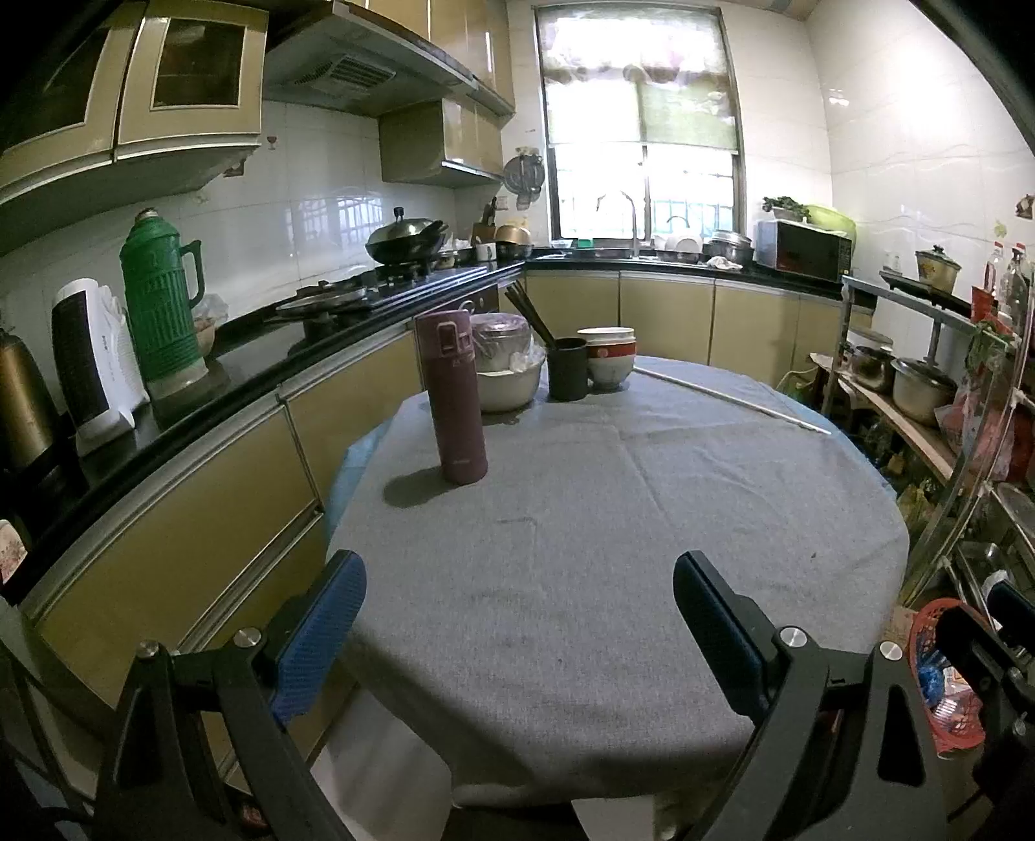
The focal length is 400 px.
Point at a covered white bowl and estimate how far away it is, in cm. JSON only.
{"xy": [508, 375], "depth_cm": 64.7}
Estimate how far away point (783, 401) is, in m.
0.684
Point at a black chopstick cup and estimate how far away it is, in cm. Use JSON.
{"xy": [568, 369], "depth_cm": 71.0}
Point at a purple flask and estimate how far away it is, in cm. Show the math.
Pixel: (456, 398)
Edge pixels: (429, 401), (478, 394)
Size in pixels = √((478 - 429)² + (401 - 394)²) = 49 px
Actual size ≈ 6.1 cm
Depth = focal length × actual size / size in pixels = 400 × 6.1 / 49 = 49.8 cm
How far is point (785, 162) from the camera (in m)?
1.397
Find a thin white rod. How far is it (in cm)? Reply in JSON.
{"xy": [731, 394], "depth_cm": 72.2}
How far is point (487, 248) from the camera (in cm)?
184.5
